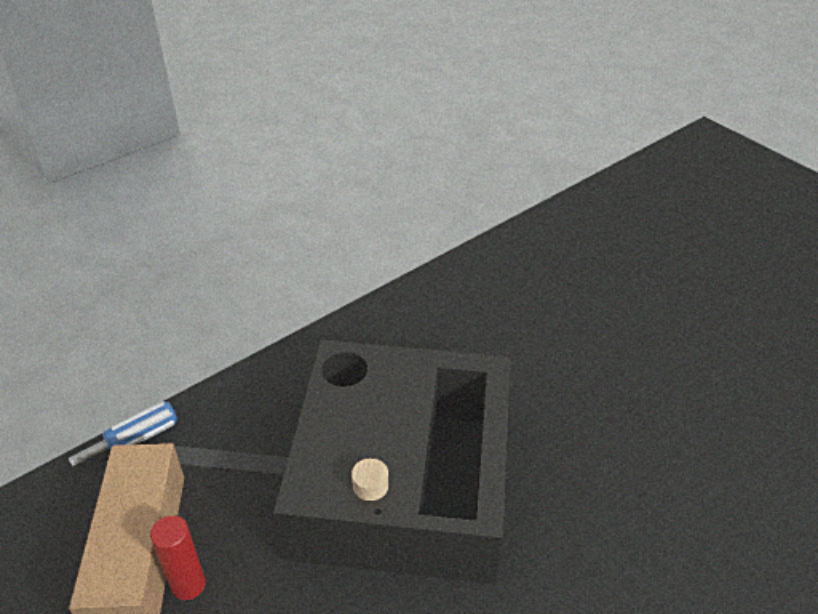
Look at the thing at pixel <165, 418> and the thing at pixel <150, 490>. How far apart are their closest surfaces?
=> About 0.03 m.
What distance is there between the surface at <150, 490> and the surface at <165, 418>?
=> About 0.11 m.
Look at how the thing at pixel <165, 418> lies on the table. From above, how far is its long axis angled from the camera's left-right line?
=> About 37°.
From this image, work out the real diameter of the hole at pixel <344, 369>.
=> About 0.04 m.
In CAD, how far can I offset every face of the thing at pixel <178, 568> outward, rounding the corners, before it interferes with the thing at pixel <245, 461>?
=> About 0.11 m.
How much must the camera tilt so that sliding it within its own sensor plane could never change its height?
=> About 46°.
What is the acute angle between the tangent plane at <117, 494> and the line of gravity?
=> About 90°.
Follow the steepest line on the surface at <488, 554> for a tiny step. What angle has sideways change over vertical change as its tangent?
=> About 0°.
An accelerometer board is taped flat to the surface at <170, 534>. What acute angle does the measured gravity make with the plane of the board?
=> About 89°.
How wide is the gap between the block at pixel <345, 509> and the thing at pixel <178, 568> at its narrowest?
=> About 0.07 m.
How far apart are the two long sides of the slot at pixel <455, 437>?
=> About 0.05 m.
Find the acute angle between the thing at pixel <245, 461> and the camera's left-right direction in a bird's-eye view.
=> About 7°.
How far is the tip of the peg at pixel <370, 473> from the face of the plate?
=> About 0.02 m.
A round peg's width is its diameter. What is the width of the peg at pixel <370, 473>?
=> About 0.03 m.
